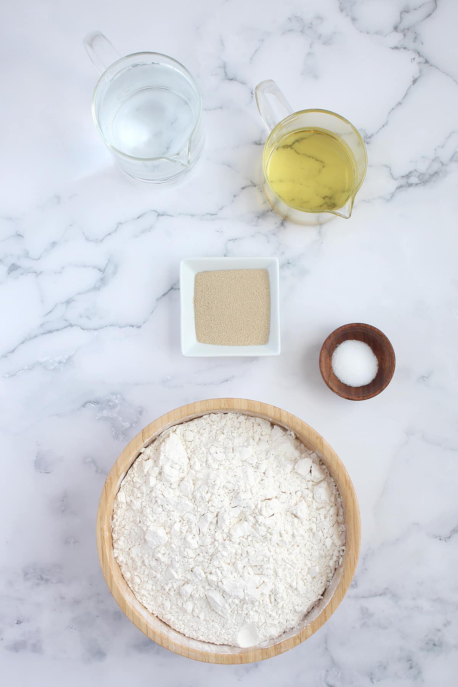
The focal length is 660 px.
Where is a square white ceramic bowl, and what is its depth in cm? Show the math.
Position in the image: (189, 305)
Opposite edges: (180, 276), (279, 341)
Apparent size = √((279 − 180)² + (341 − 276)²) = 118 px
Real size ≈ 11.7 cm
Depth = focal length × real size ÷ apparent size = 660 × 11.7 ÷ 118 = 65.4 cm
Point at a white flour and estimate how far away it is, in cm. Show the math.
Position in the image: (227, 528)
Opposite edges: (143, 452), (312, 604)
Apparent size = √((312 − 143)² + (604 − 452)²) = 227 px
Real size ≈ 19.6 cm
Depth = focal length × real size ÷ apparent size = 660 × 19.6 ÷ 227 = 57.0 cm
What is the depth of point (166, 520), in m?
0.57
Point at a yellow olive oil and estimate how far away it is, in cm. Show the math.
Position in the image: (311, 170)
Opposite edges: (274, 147), (350, 194)
Apparent size = √((350 − 274)² + (194 − 147)²) = 89 px
Real size ≈ 8.8 cm
Depth = focal length × real size ÷ apparent size = 660 × 8.8 ÷ 89 = 65.3 cm
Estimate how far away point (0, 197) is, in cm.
68.4
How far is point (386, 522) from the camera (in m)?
0.67
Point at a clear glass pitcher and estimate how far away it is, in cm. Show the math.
Position in the image: (146, 112)
Opposite edges: (97, 31), (181, 175)
Apparent size = √((181 − 97)² + (175 − 31)²) = 167 px
Real size ≈ 16.6 cm
Depth = focal length × real size ÷ apparent size = 660 × 16.6 ÷ 167 = 65.6 cm
